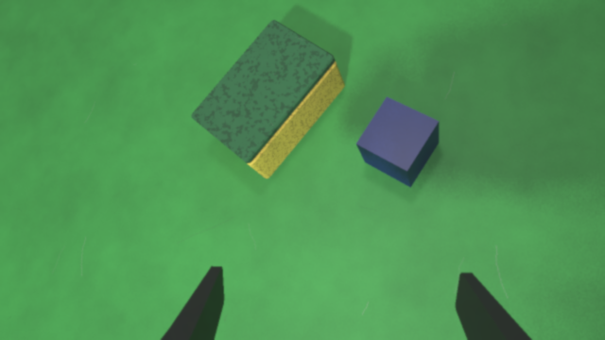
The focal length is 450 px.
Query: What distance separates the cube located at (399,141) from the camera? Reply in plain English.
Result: The estimated depth of the cube located at (399,141) from the camera is 257 mm.
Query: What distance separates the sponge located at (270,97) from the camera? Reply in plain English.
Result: The estimated depth of the sponge located at (270,97) from the camera is 284 mm.
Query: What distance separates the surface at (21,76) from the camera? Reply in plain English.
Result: The estimated depth of the surface at (21,76) from the camera is 413 mm.
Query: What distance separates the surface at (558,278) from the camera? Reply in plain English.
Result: The estimated depth of the surface at (558,278) from the camera is 244 mm.
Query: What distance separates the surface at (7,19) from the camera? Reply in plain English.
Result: The estimated depth of the surface at (7,19) from the camera is 445 mm.
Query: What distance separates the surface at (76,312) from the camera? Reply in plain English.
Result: The estimated depth of the surface at (76,312) from the camera is 321 mm.
